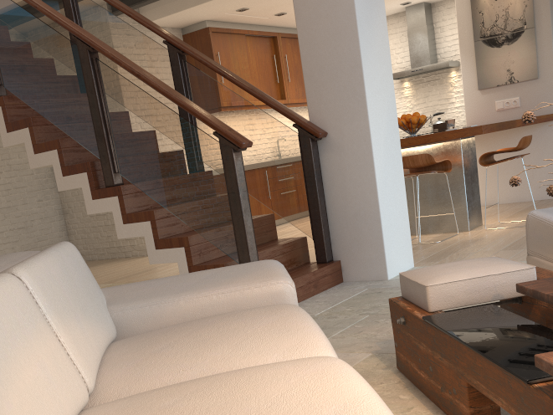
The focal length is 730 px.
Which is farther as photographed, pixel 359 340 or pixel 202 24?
pixel 202 24

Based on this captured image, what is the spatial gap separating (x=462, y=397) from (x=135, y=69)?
10.5 ft

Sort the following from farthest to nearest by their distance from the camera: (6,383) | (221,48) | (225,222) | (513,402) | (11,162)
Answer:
(221,48) → (11,162) → (225,222) → (513,402) → (6,383)

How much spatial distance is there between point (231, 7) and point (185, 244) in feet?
18.1

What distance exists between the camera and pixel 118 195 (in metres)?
4.91

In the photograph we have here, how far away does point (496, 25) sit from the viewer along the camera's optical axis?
28.1ft

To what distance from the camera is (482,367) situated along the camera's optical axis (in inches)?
79.1

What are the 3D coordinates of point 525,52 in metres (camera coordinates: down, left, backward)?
(-1.64, -2.69, -8.43)

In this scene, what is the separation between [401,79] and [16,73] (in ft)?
25.9

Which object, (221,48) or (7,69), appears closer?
(7,69)

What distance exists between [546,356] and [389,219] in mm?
3474

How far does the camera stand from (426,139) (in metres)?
6.55

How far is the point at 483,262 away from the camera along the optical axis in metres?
2.76

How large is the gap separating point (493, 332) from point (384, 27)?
3461mm

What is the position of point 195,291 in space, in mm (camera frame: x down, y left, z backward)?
(312, 302, -2701)

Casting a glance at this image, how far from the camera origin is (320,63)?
510 cm

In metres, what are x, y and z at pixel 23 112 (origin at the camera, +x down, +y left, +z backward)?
(-0.69, 1.88, -5.52)

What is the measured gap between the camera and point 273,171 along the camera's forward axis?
5.34 meters

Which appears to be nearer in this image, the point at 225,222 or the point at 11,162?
the point at 225,222

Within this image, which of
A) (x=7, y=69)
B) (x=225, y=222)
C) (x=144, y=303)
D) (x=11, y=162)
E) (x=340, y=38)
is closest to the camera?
(x=144, y=303)

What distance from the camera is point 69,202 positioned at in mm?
9985

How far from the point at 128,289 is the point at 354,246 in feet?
8.34

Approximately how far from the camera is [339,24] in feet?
16.4
